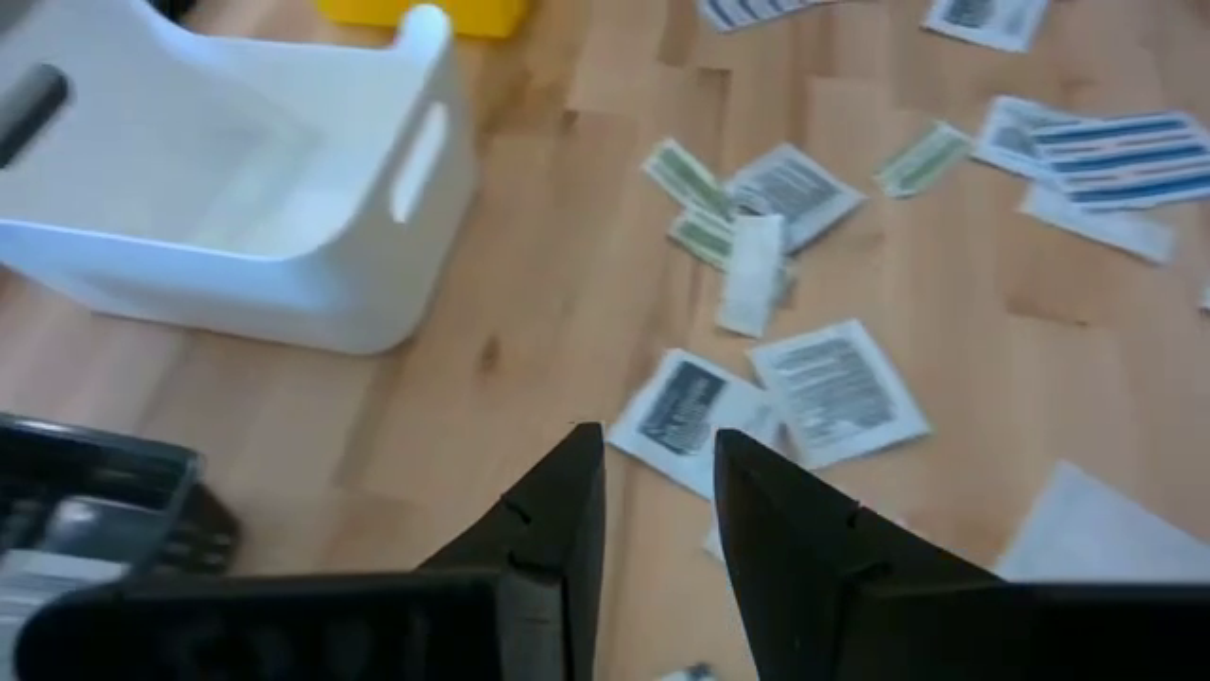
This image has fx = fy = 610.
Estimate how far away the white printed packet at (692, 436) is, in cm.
25.2
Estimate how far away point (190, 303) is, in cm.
24.7
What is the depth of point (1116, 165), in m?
0.293
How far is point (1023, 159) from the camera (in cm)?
29.9
